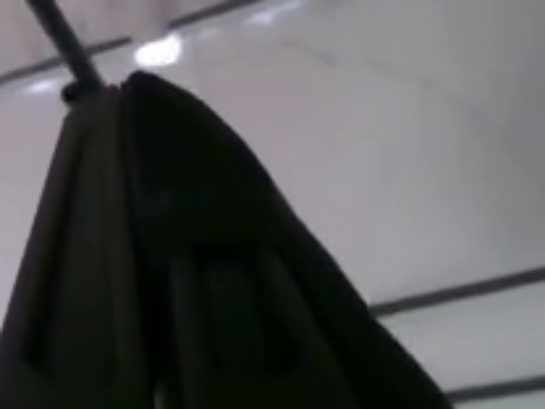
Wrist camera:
Can you tell me whether the spot at 525,336 or the spot at 294,127 is closer to the camera?
In the comparison between the spot at 525,336 and the spot at 294,127, the closer to the camera is the spot at 525,336.
Judging by depth only, is the spot at 535,163 nearer to the viewer than the spot at 27,106? Reply YES or NO.
YES
Compute the depth of the spot at 496,368 in camera coordinates.
The image puts the spot at 496,368 at a depth of 1.31 m.
What depth does the camera see the spot at 402,195 at?
In this image, the depth of the spot at 402,195 is roughly 1.49 m.
how far away is the spot at 496,368 from the spot at 294,127
The vector from the spot at 294,127 to the spot at 496,368 has a length of 0.53 m.
Determine the distance from the spot at 402,195 to the spot at 535,163.
The vector from the spot at 402,195 to the spot at 535,163 has a length of 0.20 m.
Give the 3D distance separating the spot at 525,336 and the spot at 27,106.
The straight-line distance between the spot at 525,336 and the spot at 27,106 is 1.04 m.
